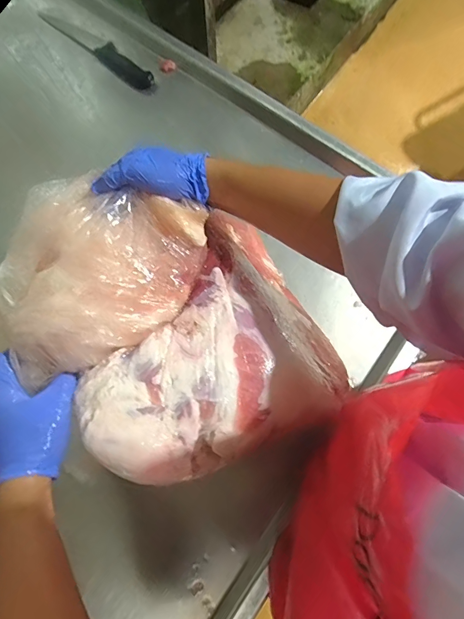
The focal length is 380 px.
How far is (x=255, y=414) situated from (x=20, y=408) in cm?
22.5

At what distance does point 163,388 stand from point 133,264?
0.126m

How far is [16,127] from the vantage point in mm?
756

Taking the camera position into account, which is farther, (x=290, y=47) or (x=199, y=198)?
(x=290, y=47)

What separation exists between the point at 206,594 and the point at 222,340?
1.196 ft

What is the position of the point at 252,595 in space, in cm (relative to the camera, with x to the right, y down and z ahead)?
(2.7, 36.8, 49.8)

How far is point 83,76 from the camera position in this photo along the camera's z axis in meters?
0.766

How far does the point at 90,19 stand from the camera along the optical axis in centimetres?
79.6

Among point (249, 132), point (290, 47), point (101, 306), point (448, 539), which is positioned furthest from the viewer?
point (290, 47)

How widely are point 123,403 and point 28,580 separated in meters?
0.146

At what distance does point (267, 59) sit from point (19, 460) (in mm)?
1738

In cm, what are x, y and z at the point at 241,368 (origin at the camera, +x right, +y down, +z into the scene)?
(0.9, 5.8, 37.8)

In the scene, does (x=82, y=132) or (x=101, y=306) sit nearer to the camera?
(x=101, y=306)

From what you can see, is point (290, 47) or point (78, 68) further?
point (290, 47)

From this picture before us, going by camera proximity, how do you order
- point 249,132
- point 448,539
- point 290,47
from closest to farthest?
point 448,539
point 249,132
point 290,47

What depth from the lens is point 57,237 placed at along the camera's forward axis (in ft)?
1.302

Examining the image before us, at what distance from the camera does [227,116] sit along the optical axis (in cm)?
73.3

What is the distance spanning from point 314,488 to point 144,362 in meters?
0.194

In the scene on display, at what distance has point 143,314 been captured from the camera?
1.262ft

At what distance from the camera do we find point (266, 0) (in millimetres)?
1629

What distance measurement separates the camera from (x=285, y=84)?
155.0cm

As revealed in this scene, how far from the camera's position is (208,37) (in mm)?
1376

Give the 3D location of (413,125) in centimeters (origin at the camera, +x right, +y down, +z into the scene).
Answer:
(84.5, -85.1, 174.8)
